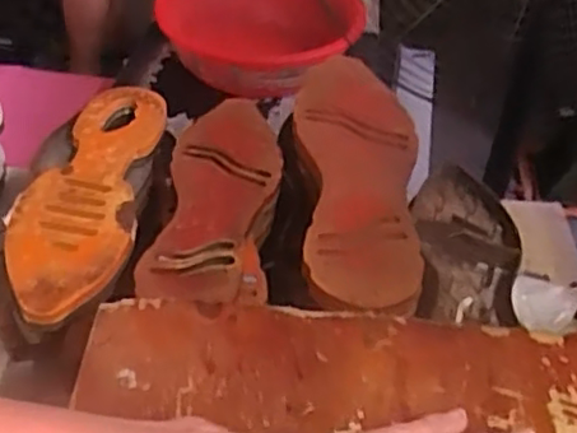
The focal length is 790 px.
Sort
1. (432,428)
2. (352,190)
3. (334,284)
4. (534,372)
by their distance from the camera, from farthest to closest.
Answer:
(352,190), (334,284), (534,372), (432,428)

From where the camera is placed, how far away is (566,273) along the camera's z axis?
82.0 centimetres

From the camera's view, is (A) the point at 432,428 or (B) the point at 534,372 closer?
(A) the point at 432,428

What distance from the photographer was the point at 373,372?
0.477 m

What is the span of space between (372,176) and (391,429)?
0.302 metres

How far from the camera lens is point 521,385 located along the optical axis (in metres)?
0.478

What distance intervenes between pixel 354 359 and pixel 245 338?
0.067 meters

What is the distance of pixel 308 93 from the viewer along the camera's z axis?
775 millimetres

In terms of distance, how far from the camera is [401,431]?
43.4cm

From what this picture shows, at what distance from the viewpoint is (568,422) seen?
1.523 feet

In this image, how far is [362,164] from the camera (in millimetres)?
708

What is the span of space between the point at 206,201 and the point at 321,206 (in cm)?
9.7

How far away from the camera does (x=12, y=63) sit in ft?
6.382

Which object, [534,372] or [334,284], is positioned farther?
[334,284]

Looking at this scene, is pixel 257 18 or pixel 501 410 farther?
pixel 257 18

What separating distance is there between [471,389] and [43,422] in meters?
0.248

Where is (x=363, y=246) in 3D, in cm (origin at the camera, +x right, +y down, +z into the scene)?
(5.9, 2.3, 63.4)

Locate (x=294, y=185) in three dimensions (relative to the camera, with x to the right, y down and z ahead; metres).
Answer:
(0.006, -0.029, 0.737)

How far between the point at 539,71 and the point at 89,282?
30.00 inches

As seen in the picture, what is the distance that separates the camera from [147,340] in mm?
483

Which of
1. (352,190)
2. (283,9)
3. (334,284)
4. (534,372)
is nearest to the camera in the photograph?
(534,372)

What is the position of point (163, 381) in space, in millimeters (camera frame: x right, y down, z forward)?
(-74, 97, 465)

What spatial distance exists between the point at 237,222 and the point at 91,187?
5.25 inches
